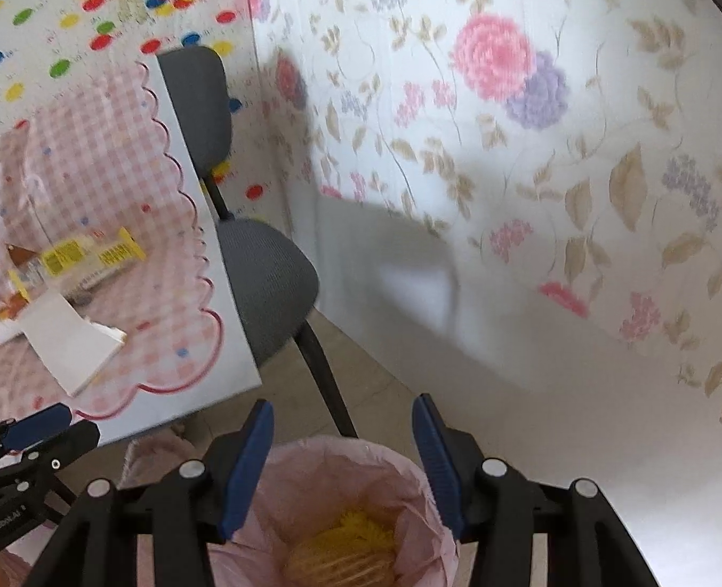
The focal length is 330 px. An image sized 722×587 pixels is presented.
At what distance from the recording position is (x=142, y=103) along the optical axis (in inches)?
15.50

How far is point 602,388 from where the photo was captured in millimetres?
324

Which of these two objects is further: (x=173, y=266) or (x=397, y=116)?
(x=397, y=116)

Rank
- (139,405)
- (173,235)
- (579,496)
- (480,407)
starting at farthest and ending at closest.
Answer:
(480,407) → (173,235) → (139,405) → (579,496)

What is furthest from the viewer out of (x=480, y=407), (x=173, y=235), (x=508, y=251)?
(x=480, y=407)

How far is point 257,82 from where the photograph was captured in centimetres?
68.1

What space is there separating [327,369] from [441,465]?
0.242 meters

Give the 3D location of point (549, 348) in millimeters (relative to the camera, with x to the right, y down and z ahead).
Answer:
(254, 68, 385)

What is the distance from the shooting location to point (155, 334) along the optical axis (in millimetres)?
266

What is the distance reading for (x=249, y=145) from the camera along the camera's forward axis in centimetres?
75.7

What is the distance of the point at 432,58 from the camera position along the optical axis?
338mm

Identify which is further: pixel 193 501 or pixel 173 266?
pixel 173 266

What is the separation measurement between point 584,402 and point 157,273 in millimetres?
605

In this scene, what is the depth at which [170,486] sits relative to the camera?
5.8 centimetres

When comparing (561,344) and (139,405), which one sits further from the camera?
(561,344)

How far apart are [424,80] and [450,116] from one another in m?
0.063

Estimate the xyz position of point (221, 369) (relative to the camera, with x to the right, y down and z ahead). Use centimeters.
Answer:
(-11.2, 5.9, 24.2)

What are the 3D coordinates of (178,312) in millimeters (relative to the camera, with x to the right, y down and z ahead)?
(-180, 15, 289)

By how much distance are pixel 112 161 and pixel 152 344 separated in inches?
14.94

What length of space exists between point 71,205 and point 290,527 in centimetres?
63.9

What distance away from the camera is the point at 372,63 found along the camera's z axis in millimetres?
417

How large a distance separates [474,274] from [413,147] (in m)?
0.204

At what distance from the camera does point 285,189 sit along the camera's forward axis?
2.809ft
